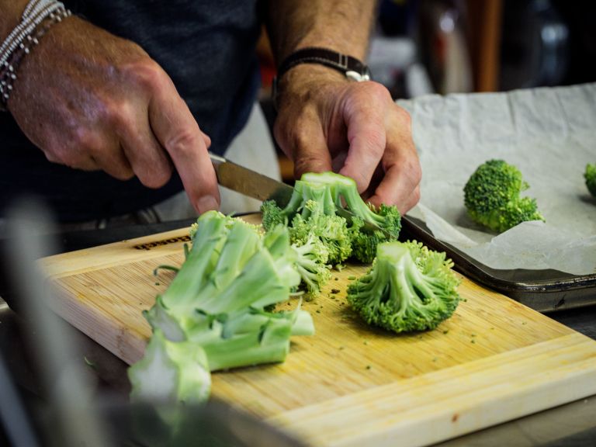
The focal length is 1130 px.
(1) What's the grasp width for the black leather bracelet located at (324, 60)?
Solution: Somewhere near 1.4 centimeters.
(2) Which one is closer up, the chef's knife or the black leather bracelet located at (324, 60)?
Solution: I'd say the chef's knife.
(3) Tell me the distance from the viewpoint to the broccoli head located at (327, 220).
Solution: 76.8 centimeters or so.
(4) Give the true size of the broccoli head located at (327, 220) along its longest axis.
Solution: Maybe 9.6 centimeters.
